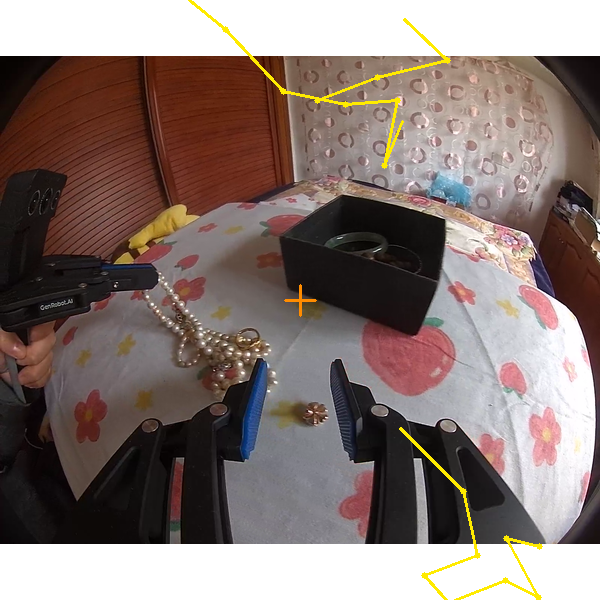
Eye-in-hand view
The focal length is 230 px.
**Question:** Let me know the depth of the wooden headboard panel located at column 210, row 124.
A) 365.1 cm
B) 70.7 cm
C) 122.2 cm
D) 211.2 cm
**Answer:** B

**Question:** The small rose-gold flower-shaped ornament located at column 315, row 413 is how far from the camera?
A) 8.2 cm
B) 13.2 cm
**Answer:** B

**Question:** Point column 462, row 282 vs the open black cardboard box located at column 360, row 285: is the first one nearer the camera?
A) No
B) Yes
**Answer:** A

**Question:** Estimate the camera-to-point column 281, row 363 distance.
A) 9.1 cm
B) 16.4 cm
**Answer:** B

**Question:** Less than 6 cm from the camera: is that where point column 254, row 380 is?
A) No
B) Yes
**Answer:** A

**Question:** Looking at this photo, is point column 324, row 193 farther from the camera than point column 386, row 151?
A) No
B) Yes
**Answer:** A

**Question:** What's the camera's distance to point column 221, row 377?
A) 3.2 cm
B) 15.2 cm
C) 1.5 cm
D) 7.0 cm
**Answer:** B

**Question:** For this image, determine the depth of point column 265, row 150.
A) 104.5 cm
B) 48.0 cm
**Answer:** A

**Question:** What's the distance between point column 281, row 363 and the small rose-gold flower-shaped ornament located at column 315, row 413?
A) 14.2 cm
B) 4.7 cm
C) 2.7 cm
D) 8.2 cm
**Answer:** B

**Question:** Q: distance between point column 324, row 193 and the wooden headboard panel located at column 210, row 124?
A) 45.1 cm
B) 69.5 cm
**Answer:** B

